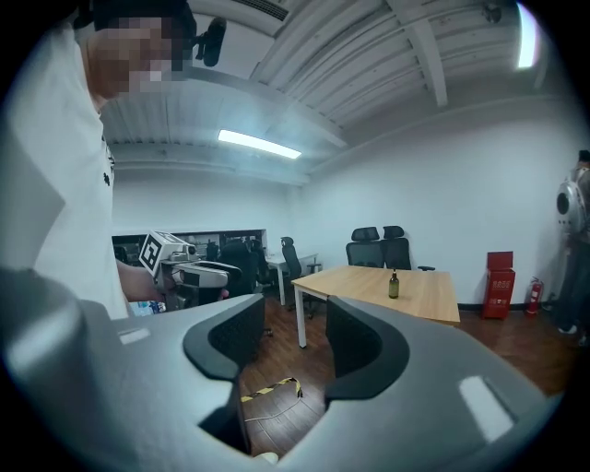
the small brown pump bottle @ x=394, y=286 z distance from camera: 1.9 ft
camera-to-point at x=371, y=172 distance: 5.3 ft
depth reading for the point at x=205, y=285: 0.6 ft
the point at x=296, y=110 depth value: 3.9 ft
